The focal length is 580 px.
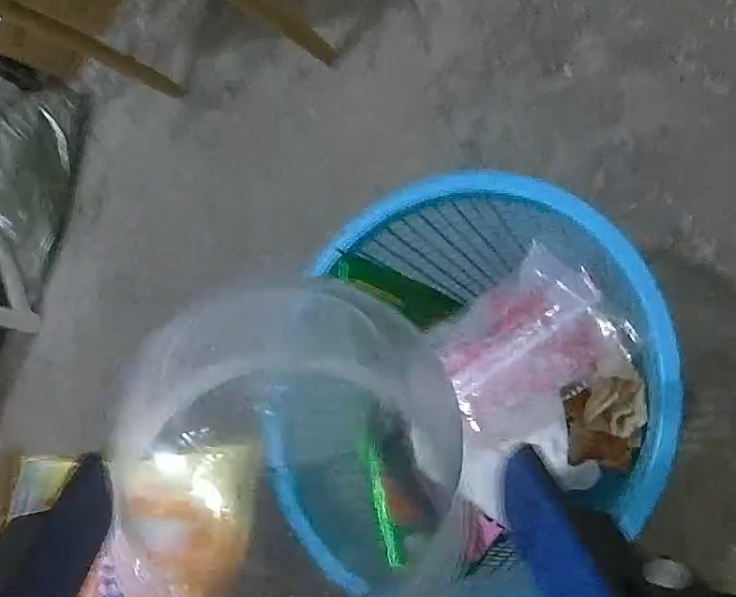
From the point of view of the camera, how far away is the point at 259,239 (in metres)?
0.720

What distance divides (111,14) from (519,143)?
117.3 centimetres

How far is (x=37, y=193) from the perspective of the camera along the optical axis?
1053 mm

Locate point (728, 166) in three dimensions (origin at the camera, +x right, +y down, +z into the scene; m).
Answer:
(0.310, -0.112, 0.414)

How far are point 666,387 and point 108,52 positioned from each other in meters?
0.899

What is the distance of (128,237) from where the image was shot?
0.910 m

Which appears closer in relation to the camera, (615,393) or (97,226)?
(615,393)

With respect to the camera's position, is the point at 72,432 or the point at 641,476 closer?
the point at 641,476

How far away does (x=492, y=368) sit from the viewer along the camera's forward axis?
1.067ft

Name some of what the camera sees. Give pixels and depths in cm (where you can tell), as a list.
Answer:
- crumpled brown wrapper (609, 408): 33.8 cm
- pink-clear bag (526, 336)
- clear plastic cup (292, 488)
- basket (498, 184): 30.0 cm

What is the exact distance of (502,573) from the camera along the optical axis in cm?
30.8

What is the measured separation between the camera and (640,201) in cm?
45.8

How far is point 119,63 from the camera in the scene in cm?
82.1

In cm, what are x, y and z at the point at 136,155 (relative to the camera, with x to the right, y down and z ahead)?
(-41.3, -26.3, 96.4)

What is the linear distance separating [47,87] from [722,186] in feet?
4.640

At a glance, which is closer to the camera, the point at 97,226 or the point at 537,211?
the point at 537,211

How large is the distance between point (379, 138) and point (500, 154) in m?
0.155

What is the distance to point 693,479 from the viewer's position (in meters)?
0.384
